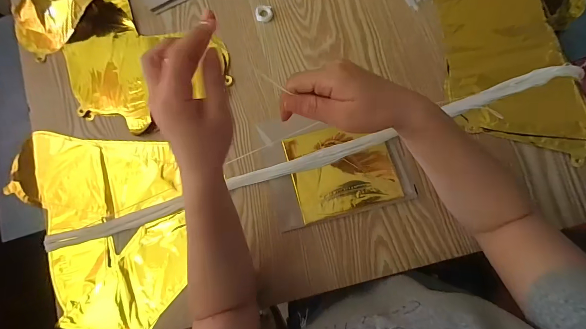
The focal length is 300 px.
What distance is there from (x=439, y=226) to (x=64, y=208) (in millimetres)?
560

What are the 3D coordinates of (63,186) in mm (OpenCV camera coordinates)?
(-364, 36, 501)

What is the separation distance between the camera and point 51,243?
19.17 inches

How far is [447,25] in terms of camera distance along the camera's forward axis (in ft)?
1.432

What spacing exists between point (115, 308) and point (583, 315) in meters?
0.547

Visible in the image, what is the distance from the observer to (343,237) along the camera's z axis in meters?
0.421

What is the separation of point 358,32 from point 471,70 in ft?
0.558

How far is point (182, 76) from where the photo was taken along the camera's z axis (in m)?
0.235

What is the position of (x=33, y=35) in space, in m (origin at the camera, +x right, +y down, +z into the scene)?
(-0.431, -0.216, 0.525)

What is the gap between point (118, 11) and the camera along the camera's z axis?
506mm

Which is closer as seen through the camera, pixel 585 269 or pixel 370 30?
pixel 585 269

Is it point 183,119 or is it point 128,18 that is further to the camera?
point 128,18

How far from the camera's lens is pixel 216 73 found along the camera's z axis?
23.8 cm

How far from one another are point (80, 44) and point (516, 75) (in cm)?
67.0

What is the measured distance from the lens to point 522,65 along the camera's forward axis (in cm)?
40.1

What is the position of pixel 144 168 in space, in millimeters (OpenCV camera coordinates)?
(-236, 7, 495)

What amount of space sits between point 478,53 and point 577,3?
0.549 feet

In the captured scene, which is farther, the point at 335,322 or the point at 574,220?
the point at 574,220

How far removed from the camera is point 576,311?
0.221m

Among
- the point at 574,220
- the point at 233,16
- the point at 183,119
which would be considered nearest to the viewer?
the point at 183,119

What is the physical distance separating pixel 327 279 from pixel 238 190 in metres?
0.177

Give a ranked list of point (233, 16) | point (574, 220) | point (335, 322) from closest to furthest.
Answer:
1. point (335, 322)
2. point (574, 220)
3. point (233, 16)

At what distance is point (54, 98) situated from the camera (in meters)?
0.516
